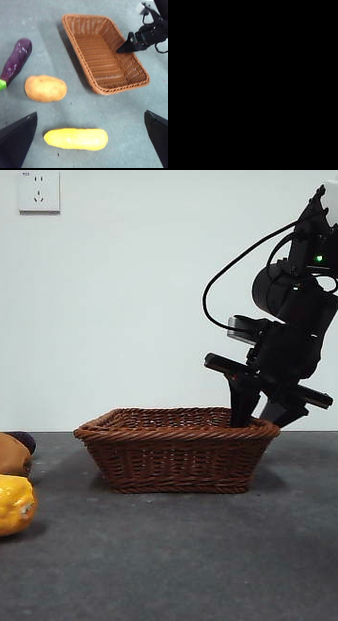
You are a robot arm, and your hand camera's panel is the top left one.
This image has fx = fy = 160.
- In the direction the gripper is pointing, how far off is the purple eggplant located at x=15, y=63?
- 24.9cm
- Align with the brown potato located at x=45, y=88: left or right?
- Left
- what depth is the yellow corn cob located at x=75, y=139 at
- 31.8cm
- Lateral offset direction of the brown wicker basket located at x=122, y=87 relative to the TCP: left or right?
- Right
- What's the sideways correction so the jaws line up with the purple eggplant located at x=15, y=63?
- Left: 17.5cm
- Ignoring left-right and up-down, how far ahead of the fingers along the gripper's axis is the brown wicker basket located at x=122, y=87?
- 26.4cm
- In the left-right direction, how far is the yellow corn cob located at x=75, y=139 from the fingers?
- Left: 3.1cm
